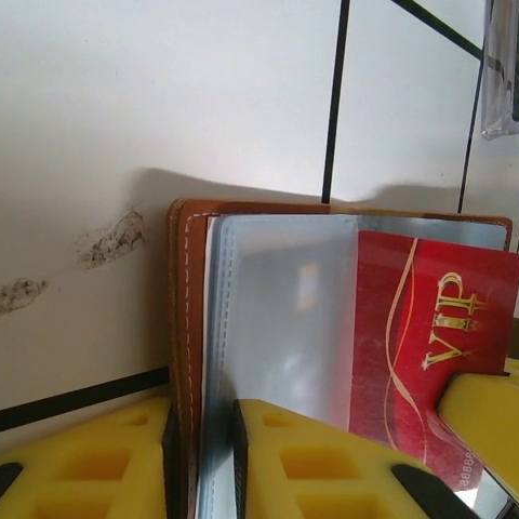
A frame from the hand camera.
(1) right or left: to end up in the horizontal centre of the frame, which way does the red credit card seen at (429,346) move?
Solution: left
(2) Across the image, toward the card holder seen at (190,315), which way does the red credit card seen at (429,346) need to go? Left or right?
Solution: left
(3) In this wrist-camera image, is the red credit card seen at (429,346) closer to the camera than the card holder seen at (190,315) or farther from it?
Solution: farther
